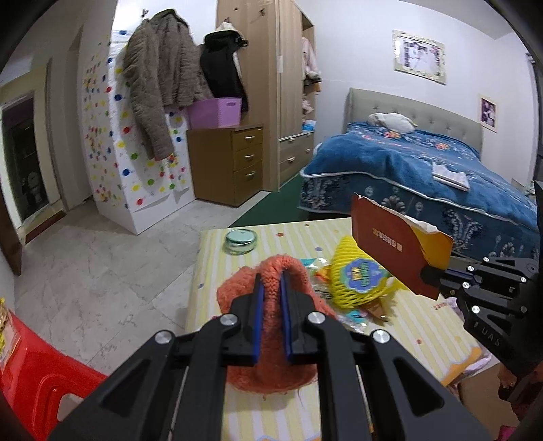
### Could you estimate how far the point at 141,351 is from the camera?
5 centimeters.

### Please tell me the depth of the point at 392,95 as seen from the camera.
179 centimeters.

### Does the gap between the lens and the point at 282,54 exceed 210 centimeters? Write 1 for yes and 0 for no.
0

